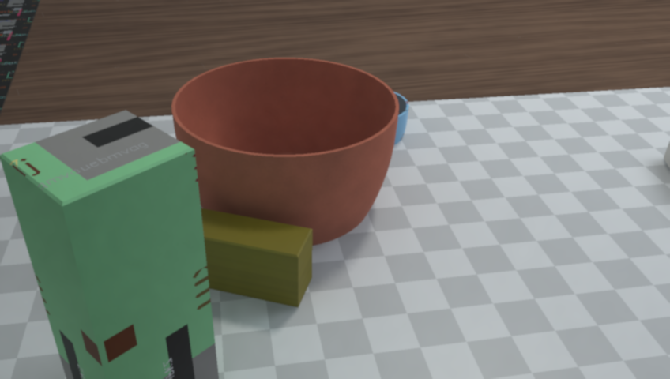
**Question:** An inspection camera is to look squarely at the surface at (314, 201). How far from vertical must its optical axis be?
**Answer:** about 82 deg

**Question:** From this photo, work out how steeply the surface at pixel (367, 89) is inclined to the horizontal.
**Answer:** about 88 deg

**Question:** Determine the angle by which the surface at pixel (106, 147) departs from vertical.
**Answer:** about 90 deg

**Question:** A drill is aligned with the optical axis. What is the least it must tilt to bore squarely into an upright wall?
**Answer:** about 33 deg

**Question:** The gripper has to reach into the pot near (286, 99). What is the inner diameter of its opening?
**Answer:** about 12.5 centimetres

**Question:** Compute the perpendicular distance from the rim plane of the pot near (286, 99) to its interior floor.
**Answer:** about 6.4 centimetres

